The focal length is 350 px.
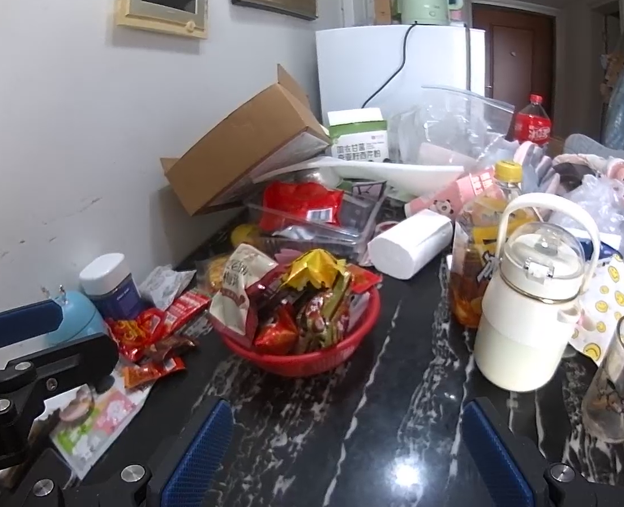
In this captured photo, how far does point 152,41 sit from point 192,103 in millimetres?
169

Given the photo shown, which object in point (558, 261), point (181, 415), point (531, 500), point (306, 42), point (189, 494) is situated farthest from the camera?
point (306, 42)

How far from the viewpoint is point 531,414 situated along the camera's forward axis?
0.873ft

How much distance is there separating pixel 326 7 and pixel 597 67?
94.21 inches

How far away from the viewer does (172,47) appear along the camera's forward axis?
549mm

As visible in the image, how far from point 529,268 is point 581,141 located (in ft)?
2.32

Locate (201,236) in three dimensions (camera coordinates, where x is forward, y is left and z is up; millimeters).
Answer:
(716, 233, 40)

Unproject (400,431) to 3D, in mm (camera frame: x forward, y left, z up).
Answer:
(282, -79, -162)

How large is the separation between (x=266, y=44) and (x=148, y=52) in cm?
44.5

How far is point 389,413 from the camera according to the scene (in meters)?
0.30

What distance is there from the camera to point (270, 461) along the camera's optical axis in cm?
27.1

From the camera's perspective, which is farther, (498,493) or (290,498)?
(290,498)

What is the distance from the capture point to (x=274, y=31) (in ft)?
2.86

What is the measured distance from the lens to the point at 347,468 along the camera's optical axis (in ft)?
0.84

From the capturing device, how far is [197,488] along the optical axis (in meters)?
0.08

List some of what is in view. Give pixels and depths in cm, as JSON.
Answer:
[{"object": "red bowl", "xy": [353, 340], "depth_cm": 31.7}, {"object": "white jug", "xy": [525, 309], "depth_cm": 24.9}]

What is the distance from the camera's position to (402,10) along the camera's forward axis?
2.835 ft

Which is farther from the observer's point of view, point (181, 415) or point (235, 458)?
point (181, 415)
